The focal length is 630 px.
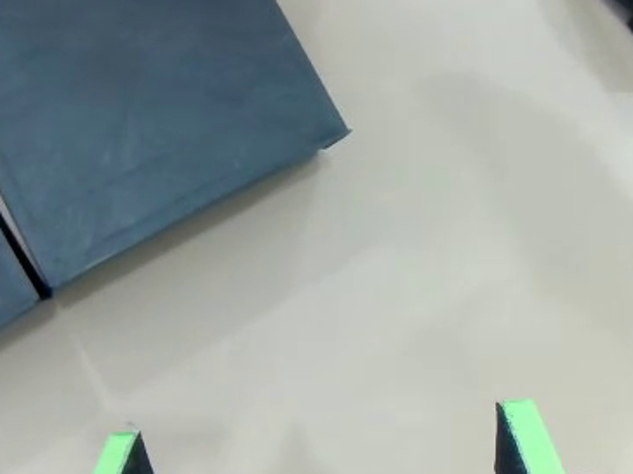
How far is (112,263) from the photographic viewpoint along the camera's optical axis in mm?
413

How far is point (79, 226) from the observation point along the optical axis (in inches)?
13.79

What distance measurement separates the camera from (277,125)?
394 mm

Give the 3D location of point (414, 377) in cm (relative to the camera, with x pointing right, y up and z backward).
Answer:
(6.8, -9.7, -42.4)

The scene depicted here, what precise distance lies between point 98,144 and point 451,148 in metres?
0.272

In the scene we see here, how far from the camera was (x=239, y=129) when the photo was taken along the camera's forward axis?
1.268 ft

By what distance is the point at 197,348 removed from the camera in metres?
0.405

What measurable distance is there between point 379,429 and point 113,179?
235mm

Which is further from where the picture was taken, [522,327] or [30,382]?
[522,327]

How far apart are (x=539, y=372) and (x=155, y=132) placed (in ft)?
1.044

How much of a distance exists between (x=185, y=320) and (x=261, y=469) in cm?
11.0

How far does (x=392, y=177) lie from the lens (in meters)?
0.474

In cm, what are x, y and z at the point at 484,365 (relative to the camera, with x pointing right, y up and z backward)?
(12.1, -9.2, -43.7)

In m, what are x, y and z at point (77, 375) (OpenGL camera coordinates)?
(-0.156, -0.090, -0.384)

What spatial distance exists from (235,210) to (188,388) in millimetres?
128

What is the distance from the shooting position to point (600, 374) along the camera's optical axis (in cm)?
45.1

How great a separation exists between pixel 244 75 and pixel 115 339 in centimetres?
19.1

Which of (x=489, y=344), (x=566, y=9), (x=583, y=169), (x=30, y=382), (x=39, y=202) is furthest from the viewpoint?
(x=566, y=9)

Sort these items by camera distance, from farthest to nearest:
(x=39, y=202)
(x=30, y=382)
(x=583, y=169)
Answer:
(x=583, y=169) > (x=30, y=382) > (x=39, y=202)

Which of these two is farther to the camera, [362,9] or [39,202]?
[362,9]

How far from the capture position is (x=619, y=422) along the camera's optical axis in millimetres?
440

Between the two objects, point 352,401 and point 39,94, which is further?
point 352,401

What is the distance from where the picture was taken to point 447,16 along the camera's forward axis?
0.541 metres
